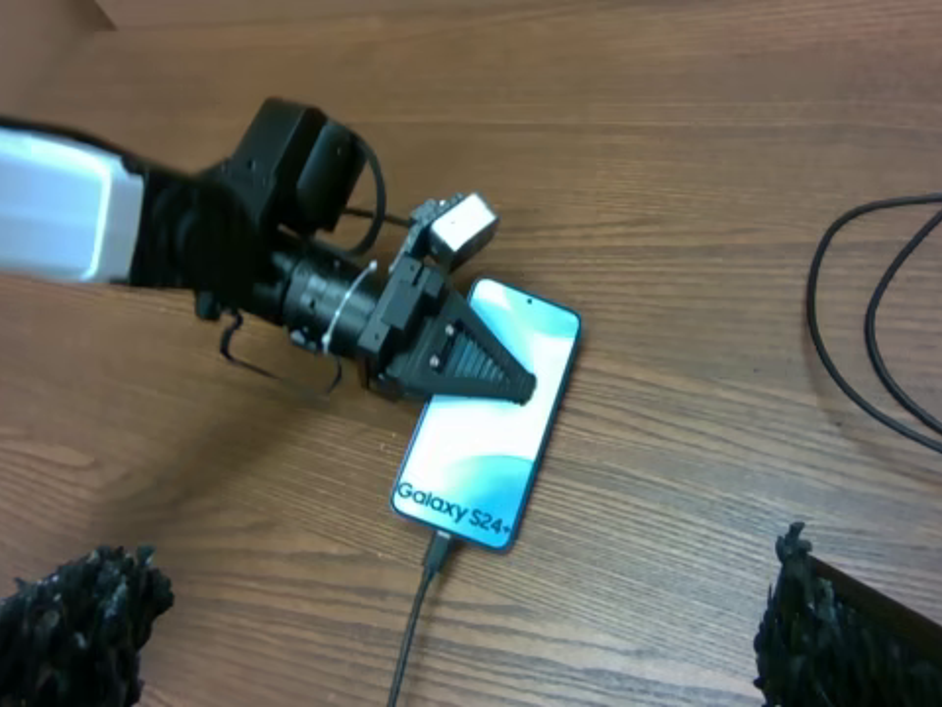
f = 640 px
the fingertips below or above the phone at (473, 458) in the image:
below
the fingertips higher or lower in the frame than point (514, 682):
higher
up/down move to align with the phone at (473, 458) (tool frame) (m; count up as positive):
-0.15
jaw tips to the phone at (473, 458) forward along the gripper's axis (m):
0.25
